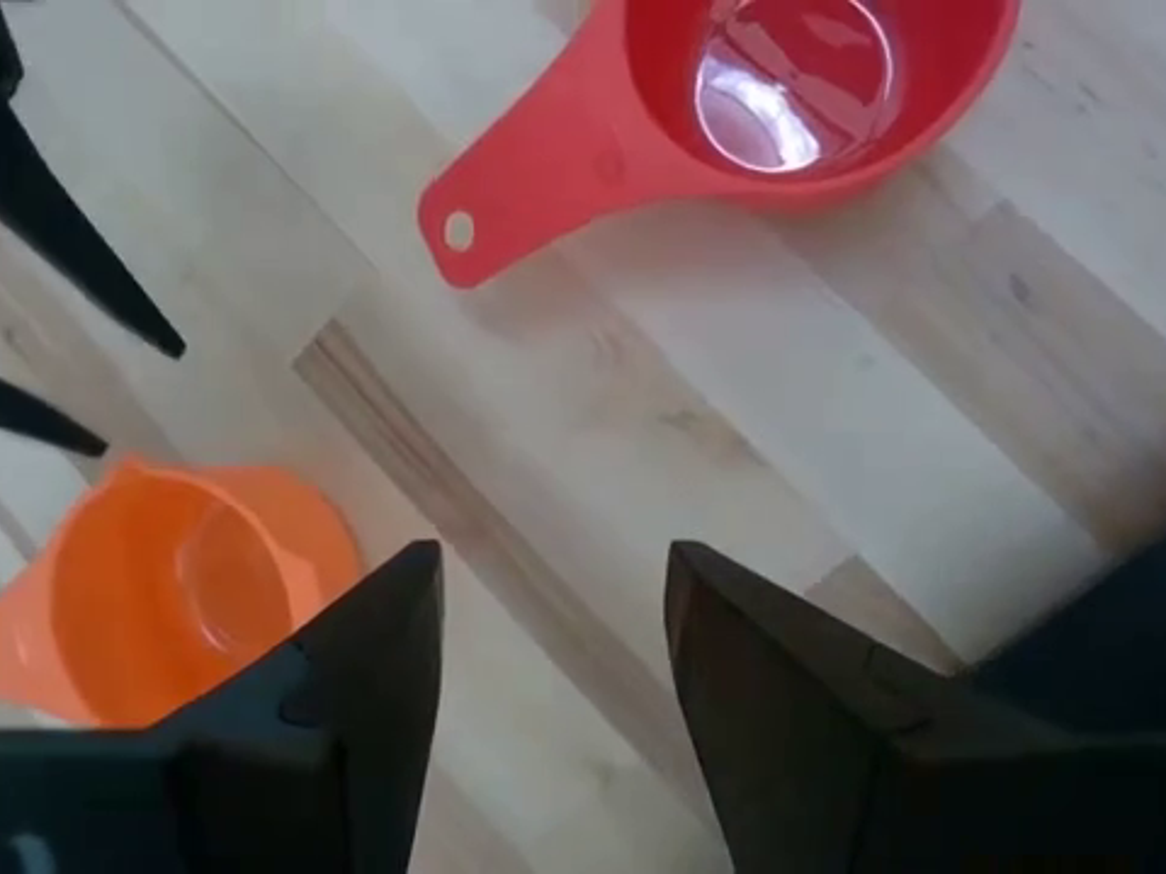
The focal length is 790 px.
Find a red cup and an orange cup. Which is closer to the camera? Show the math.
Red cup: at (756, 100), depth ≈ 20.8 cm
Orange cup: at (195, 562), depth ≈ 27.0 cm
Compare the depths: 20.8 < 27.0
Closer to the camera: red cup
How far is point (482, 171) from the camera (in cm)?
19.7
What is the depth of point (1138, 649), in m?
0.174
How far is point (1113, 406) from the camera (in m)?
0.192
